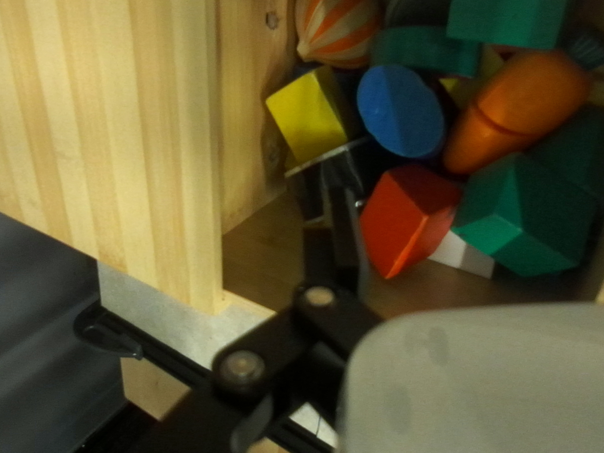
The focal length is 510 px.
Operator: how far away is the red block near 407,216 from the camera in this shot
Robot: 8.3in
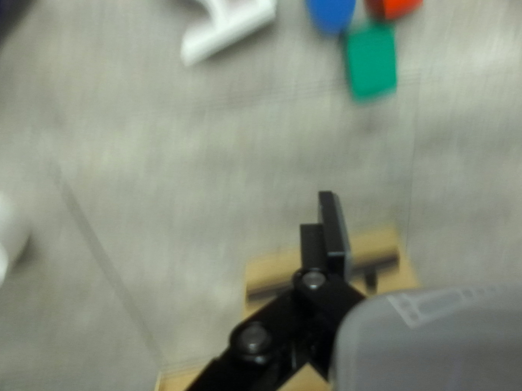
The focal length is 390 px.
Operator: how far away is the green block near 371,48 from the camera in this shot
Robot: 10.1in
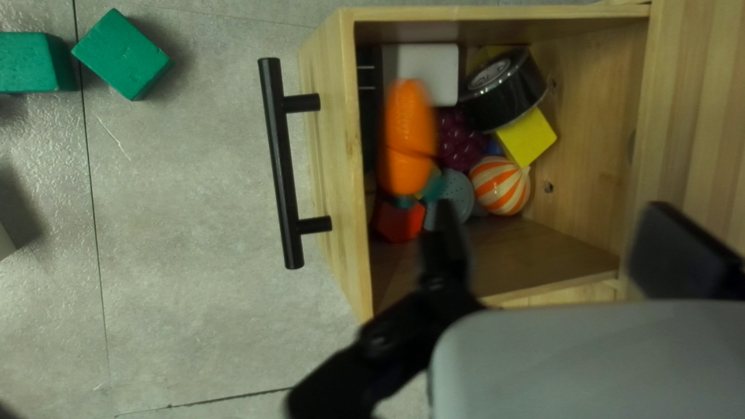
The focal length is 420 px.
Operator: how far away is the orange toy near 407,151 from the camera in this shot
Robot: 10.0in
